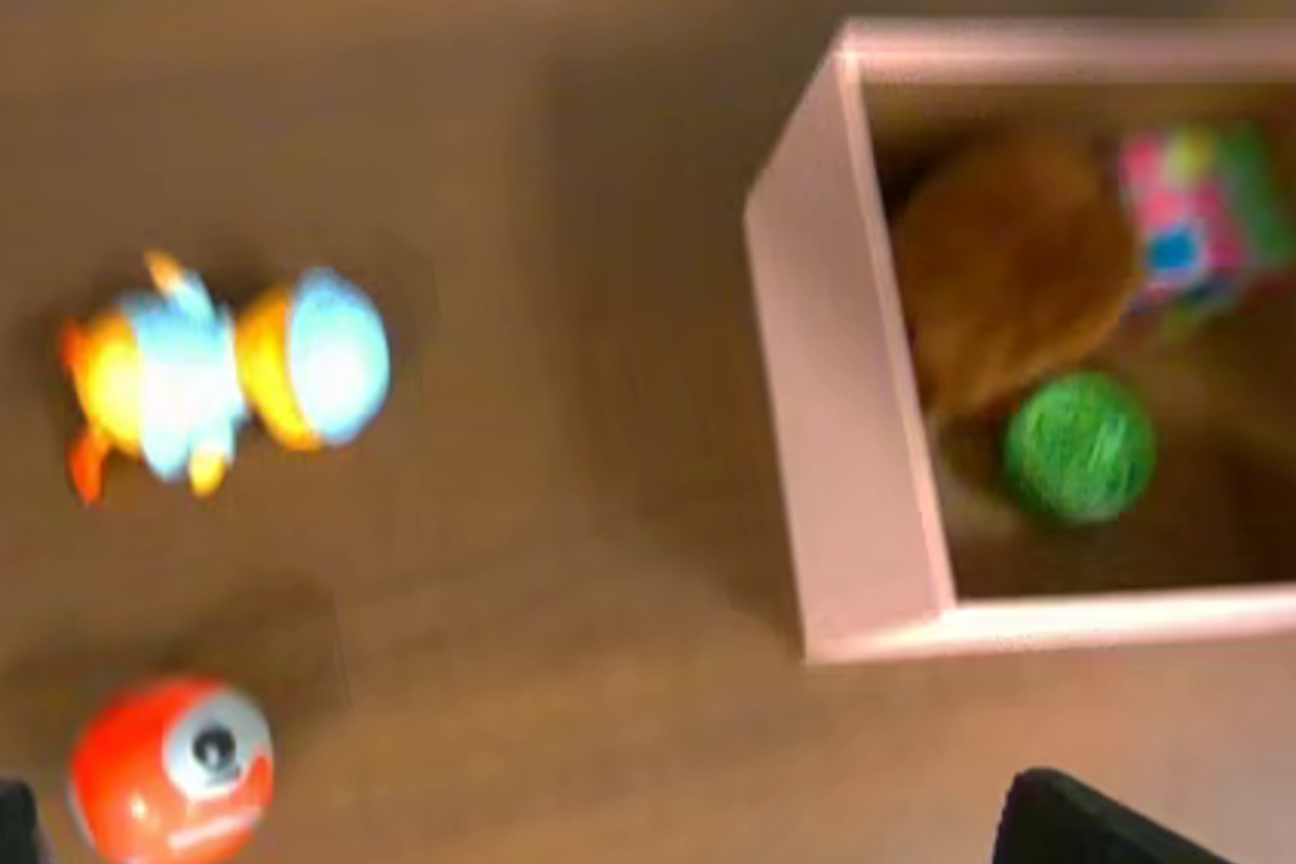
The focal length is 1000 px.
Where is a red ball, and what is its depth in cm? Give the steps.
Position in the image: (173, 755)
Edges: (72, 778), (271, 778)
Size in the image = 271 - 72 = 199 px
True size: about 5.6 cm
Depth = focal length * true size / size in the image = 1000 * 5.6 / 199 = 28.1 cm
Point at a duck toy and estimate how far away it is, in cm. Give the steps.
Position in the image: (179, 369)
Edges: (73, 379), (388, 362)
Size in the image = sqrt((388 - 73)^2 + (379 - 362)^2) = 315 px
True size: about 10.4 cm
Depth = focal length * true size / size in the image = 1000 * 10.4 / 315 = 33.0 cm
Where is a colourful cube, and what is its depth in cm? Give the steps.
Position in the image: (1220, 246)
Edges: (1205, 128), (1212, 318)
Size in the image = sqrt((1212 - 1205)^2 + (318 - 128)^2) = 190 px
True size: about 7.2 cm
Depth = focal length * true size / size in the image = 1000 * 7.2 / 190 = 37.9 cm
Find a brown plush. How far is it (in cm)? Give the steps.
Position in the image: (1015, 249)
Edges: (985, 143), (1043, 374)
Size in the image = sqrt((1043 - 985)^2 + (374 - 143)^2) = 238 px
True size: about 8.6 cm
Depth = focal length * true size / size in the image = 1000 * 8.6 / 238 = 36.1 cm
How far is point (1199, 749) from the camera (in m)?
0.362
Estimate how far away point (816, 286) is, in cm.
33.9
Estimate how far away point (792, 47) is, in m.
0.441
